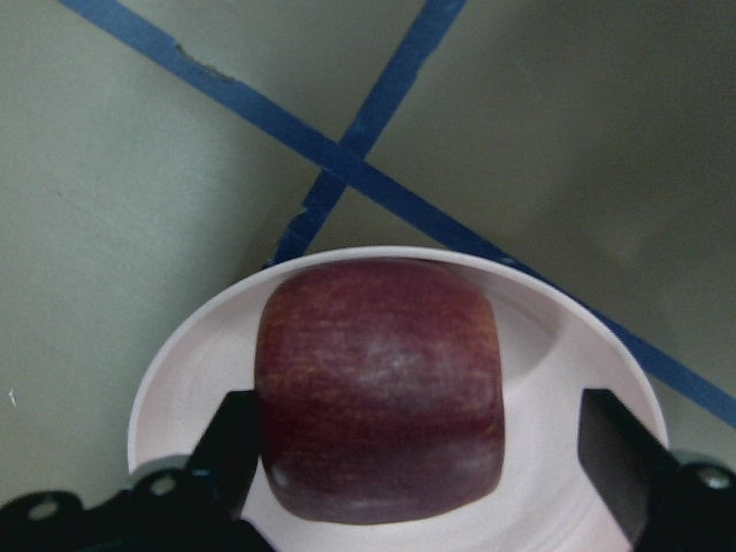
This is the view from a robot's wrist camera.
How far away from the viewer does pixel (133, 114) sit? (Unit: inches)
It's 6.9 inches away.
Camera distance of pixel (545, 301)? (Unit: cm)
It's roughly 17.4 centimeters from the lens.
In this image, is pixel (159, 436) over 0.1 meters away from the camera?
Yes
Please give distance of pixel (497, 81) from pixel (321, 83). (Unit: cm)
Close to 5.5 centimeters.
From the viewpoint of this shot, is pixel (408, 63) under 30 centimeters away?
Yes
